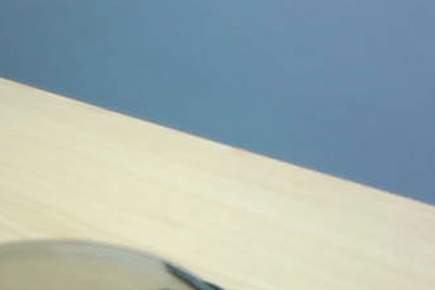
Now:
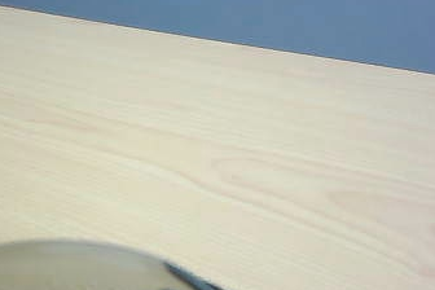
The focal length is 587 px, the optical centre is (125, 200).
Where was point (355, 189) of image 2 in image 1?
out of view
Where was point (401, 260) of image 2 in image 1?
out of view
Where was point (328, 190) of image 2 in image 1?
out of view
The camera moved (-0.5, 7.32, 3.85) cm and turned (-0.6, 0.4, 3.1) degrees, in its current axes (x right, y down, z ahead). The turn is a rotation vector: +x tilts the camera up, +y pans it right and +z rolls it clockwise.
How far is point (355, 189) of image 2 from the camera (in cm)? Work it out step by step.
Same point in image 1: out of view, so can't triangulate
Depth: about 31.0 cm
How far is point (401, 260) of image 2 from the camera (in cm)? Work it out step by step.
Same point in image 1: out of view, so can't triangulate
Depth: about 26.1 cm
